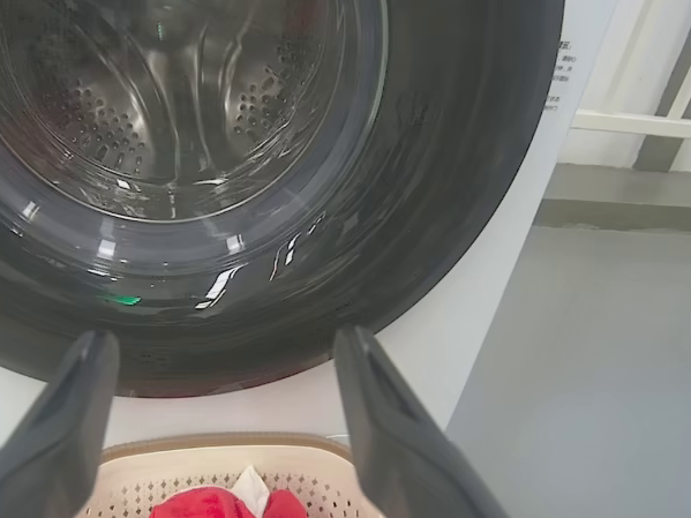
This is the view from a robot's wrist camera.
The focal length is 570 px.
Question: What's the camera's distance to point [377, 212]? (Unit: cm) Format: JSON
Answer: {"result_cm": 42.2}

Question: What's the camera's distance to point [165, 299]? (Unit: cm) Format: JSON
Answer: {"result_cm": 42.2}

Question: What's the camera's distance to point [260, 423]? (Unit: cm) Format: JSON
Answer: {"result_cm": 54.8}

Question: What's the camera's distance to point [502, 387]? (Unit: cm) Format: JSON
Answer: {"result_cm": 94.9}

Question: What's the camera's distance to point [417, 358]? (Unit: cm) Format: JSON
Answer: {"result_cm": 54.8}

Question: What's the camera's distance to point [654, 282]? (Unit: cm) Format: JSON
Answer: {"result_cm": 135.7}

